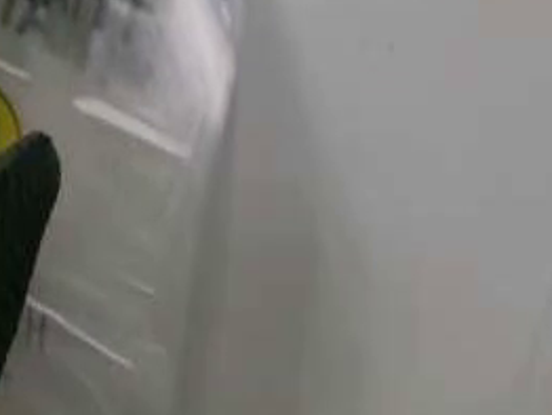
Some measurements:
> The surface at x=24, y=15 and the surface at x=544, y=165: which one is nearer to the camera?
the surface at x=24, y=15
> What's the depth of the surface at x=513, y=108 in this frame? Spell it out.
four hundred forty-eight millimetres
> I'd like the distance from the camera to the surface at x=538, y=13. Spell it out.
four hundred thirty-seven millimetres
